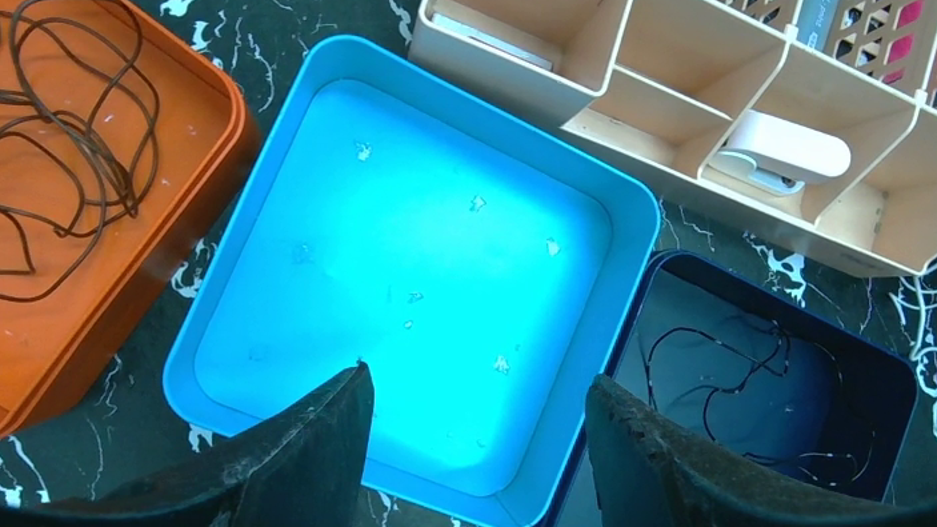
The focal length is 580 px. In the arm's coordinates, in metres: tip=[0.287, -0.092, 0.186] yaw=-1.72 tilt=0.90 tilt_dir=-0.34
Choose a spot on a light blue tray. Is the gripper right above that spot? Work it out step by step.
Light blue tray: pixel (436, 246)
Going straight down, the gripper lands at: (401, 338)
Offset right in the picture ~ 0.019 m
Offset up in the picture ~ 0.050 m
Picture right, in the arm's axes = (cos(yaw), sin(yaw)) = (cos(-1.72), sin(-1.72)) = (-0.149, -0.989)
Picture up, in the arm's axes = (-sin(yaw), cos(yaw)) = (0.989, -0.149)
Move = offset right * picture right + offset up * picture up = 0.019 * (-0.149, -0.989) + 0.050 * (0.989, -0.149) = (0.047, -0.026) m
Goal = tip + move = (0.287, -0.092) + (0.047, -0.026) = (0.334, -0.118) m
Length of the move = sqrt(0.047**2 + (-0.026)**2) = 0.054 m
Lined up (within 0.02 m)? 0.054 >= 0.02, so no
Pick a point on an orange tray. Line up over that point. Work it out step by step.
Orange tray: pixel (20, 356)
Going straight down, the gripper lands at: (401, 338)
Offset right in the picture ~ -0.181 m
Offset up in the picture ~ -0.008 m
Picture right, in the arm's axes = (cos(yaw), sin(yaw)) = (cos(-1.72), sin(-1.72)) = (-0.149, -0.989)
Picture up, in the arm's axes = (-sin(yaw), cos(yaw)) = (0.989, -0.149)
Move = offset right * picture right + offset up * picture up = -0.181 * (-0.149, -0.989) + (-0.008) * (0.989, -0.149) = (0.019, 0.180) m
Goal = tip + move = (0.287, -0.092) + (0.019, 0.180) = (0.306, 0.088) m
Length of the move = sqrt(0.019**2 + 0.180**2) = 0.181 m
Already lined up (within 0.02 m)? 0.181 >= 0.02, so no
